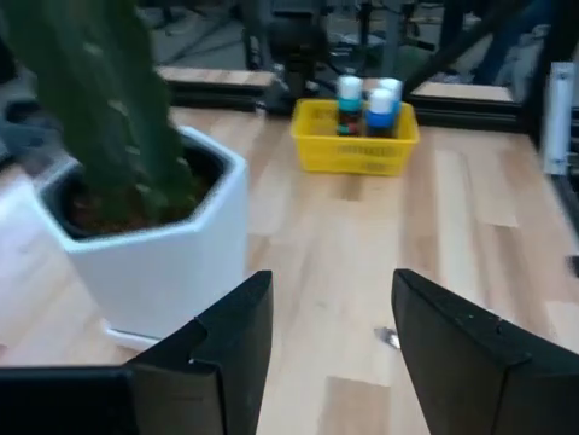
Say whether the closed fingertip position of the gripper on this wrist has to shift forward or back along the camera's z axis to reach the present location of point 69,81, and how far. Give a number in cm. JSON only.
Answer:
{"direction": "forward", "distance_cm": 9.7}

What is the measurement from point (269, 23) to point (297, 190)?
0.862 ft

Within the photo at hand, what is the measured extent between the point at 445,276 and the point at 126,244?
0.287 metres

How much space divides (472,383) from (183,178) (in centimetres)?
23.2

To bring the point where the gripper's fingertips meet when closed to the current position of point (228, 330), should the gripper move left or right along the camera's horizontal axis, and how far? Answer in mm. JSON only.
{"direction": "left", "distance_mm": 25}

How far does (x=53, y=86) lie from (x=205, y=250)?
0.402 feet

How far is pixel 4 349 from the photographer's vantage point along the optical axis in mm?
329

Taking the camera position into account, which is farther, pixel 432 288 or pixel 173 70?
pixel 173 70

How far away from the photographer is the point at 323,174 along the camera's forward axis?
518 mm

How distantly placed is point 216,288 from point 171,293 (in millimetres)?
39

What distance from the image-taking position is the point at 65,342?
332mm

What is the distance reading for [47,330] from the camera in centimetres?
34.3

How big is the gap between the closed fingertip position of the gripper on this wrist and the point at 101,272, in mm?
179

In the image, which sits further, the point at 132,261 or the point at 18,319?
the point at 18,319

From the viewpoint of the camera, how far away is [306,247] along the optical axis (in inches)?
16.18

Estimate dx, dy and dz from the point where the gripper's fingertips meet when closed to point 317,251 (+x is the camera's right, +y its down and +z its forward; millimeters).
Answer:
(16, 16, 297)

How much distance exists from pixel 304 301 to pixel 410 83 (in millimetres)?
393

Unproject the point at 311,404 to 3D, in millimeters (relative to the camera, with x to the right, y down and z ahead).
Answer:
(17, 136, 283)

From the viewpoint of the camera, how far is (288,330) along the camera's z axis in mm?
333

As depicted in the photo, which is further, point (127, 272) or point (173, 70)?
point (173, 70)

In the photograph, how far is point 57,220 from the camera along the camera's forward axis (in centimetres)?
24.1

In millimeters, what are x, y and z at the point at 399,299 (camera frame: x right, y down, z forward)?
(28, 21, 98)

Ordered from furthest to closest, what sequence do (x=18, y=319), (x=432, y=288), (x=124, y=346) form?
(x=18, y=319), (x=124, y=346), (x=432, y=288)

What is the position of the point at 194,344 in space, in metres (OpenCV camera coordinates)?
(-0.015, 0.021, 0.064)

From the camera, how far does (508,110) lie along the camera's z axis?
60.0 cm

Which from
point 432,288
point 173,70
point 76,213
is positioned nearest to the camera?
point 432,288

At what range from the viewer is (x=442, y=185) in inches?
19.19
